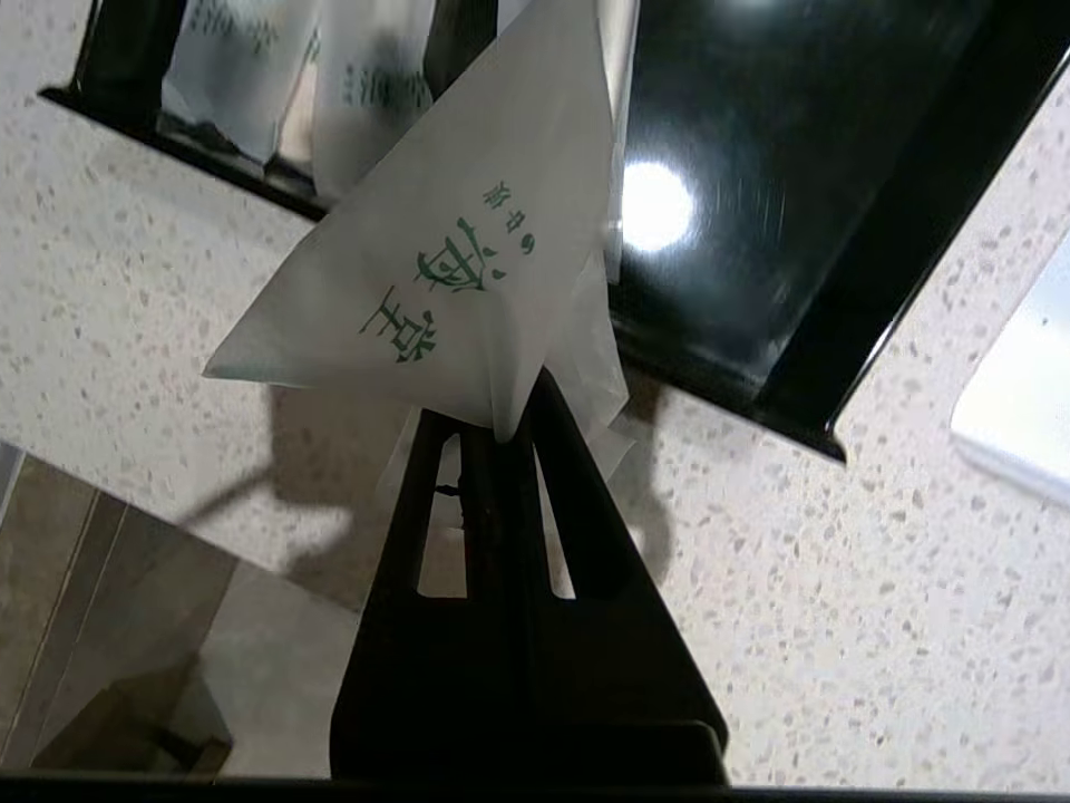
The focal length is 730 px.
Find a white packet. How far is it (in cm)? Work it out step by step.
Pixel: (243, 40)
Endpoints: (176, 44), (295, 83)
Span in pixels = √((295 − 176)² + (83 − 44)²) = 125 px
Real span ≈ 3.2 cm
Distance = focal length × real span ÷ span in pixels = 730 × 3.2 ÷ 125 = 18.7 cm
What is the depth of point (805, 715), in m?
0.228
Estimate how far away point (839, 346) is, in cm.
17.7
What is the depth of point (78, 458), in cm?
24.0
